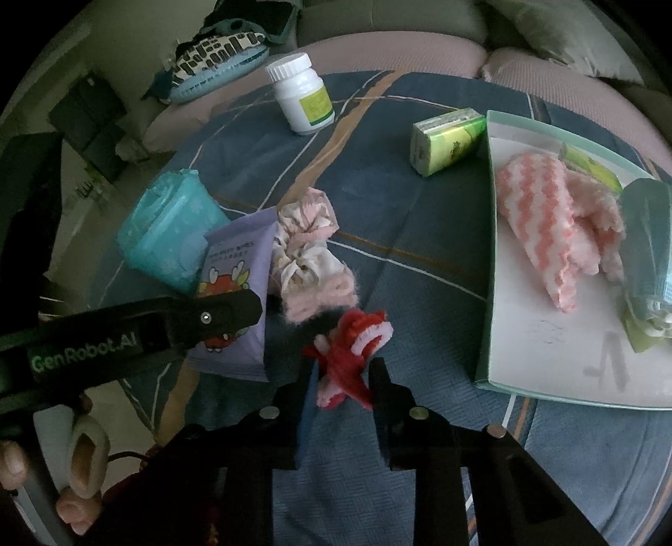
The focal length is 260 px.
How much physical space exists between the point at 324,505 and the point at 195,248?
18.4 centimetres

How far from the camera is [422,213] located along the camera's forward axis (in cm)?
16.3

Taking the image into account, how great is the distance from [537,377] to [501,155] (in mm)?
178

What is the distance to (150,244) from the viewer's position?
0.13 meters

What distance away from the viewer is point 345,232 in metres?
0.17

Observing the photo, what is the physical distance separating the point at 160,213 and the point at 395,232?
0.15 meters

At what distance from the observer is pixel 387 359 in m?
0.13

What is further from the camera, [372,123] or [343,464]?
[372,123]

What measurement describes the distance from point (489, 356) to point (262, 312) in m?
0.11

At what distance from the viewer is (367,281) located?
0.15 meters

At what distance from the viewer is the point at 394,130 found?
0.21m

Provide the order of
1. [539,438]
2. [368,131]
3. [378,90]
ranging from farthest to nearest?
[378,90] > [368,131] > [539,438]

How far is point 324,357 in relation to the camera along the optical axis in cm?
11.9

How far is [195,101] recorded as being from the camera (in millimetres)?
644

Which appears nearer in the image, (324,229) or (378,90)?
(324,229)

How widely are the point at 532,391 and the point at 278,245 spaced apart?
0.17 meters

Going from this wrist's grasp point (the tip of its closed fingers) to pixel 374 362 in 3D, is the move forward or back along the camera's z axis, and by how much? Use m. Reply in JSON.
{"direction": "back", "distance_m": 0.022}

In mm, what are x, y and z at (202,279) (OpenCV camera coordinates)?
(-89, -11, 151)

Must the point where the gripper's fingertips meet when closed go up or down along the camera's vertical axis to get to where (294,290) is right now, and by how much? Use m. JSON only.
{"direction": "up", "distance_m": 0.040}

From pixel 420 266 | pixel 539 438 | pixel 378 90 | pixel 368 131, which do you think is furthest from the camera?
pixel 378 90

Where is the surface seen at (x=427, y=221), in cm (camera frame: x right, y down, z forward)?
(5.8, -5.0, 16.0)

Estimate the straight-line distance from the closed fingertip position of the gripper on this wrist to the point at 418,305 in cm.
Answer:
5.4

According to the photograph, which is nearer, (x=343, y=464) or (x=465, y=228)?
(x=343, y=464)

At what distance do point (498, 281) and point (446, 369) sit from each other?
6.0 centimetres

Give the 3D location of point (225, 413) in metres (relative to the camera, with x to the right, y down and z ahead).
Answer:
(-0.073, 0.074, 0.140)

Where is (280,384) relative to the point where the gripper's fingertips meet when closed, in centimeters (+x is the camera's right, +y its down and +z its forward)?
(-3.5, 1.4, 1.1)

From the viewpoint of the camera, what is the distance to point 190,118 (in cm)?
64.8
